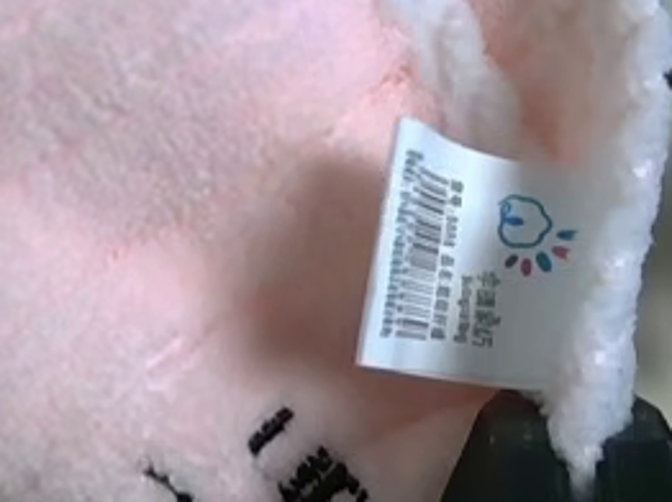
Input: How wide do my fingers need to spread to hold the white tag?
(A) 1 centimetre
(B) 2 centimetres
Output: (B)
